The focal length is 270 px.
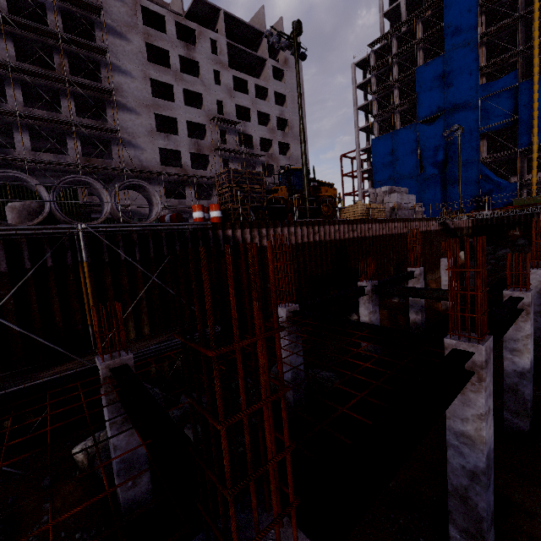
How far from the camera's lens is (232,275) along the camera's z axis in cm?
148

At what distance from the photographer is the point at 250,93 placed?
4156 cm

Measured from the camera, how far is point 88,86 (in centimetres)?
2759

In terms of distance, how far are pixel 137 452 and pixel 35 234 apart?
6.93 m

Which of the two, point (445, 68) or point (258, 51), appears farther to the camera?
point (258, 51)

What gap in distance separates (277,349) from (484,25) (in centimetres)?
5720

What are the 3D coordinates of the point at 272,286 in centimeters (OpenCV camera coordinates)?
(1, 10, 168)

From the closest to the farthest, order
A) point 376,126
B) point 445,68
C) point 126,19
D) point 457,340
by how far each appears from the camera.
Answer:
point 457,340
point 126,19
point 445,68
point 376,126

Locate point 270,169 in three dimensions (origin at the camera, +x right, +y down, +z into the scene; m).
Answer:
(0.07, -17.36, 46.50)

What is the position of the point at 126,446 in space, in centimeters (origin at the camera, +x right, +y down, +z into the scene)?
(-302, 369, 566)

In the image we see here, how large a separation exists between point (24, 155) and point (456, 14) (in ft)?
185

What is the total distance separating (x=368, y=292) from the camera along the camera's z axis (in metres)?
11.7

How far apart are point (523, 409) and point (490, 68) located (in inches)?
2085

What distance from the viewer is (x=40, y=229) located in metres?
7.66

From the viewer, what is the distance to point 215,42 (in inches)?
1535

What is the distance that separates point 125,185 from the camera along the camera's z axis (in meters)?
10.1

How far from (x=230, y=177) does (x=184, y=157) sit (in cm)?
2577

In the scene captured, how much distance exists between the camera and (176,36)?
112 ft

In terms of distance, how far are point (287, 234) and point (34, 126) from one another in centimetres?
2857

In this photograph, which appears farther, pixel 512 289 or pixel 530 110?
pixel 530 110

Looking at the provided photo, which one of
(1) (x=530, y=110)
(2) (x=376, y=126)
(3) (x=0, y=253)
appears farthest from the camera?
(2) (x=376, y=126)

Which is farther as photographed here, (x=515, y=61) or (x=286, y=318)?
(x=515, y=61)

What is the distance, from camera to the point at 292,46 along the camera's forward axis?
16.8 metres
